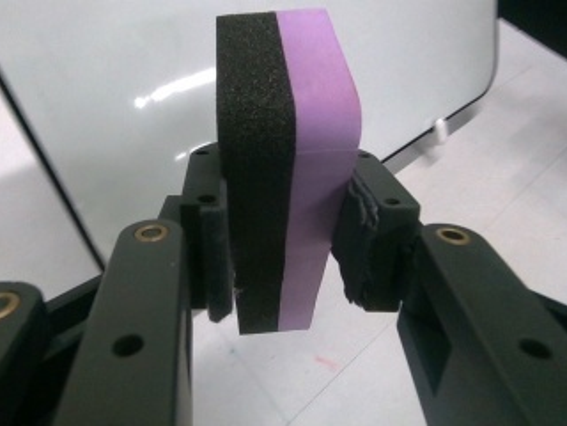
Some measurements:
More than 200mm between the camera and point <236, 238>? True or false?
False.
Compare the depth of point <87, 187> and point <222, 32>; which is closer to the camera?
point <222, 32>
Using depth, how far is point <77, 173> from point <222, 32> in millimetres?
104
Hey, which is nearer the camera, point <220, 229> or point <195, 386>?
point <220, 229>
